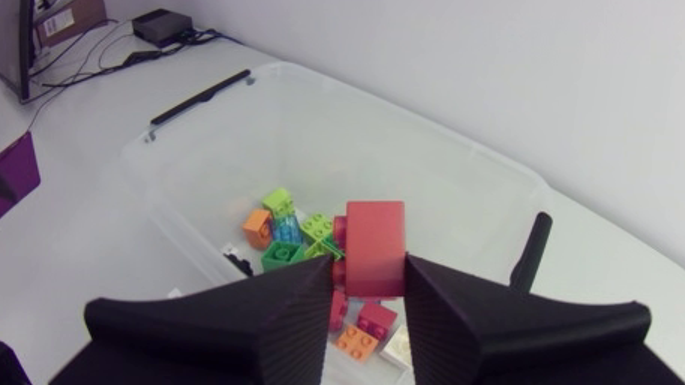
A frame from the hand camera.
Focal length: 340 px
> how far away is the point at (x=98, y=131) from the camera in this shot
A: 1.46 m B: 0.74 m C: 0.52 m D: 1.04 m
C
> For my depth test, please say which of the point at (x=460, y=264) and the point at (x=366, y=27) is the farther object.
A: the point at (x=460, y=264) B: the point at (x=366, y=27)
B
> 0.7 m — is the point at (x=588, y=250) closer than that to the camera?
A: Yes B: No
A
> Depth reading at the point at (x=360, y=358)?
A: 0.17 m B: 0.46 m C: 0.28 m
C
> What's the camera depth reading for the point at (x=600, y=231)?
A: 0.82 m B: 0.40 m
B
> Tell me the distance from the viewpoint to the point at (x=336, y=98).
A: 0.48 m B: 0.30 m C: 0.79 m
B
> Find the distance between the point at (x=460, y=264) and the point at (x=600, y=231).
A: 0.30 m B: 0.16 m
A
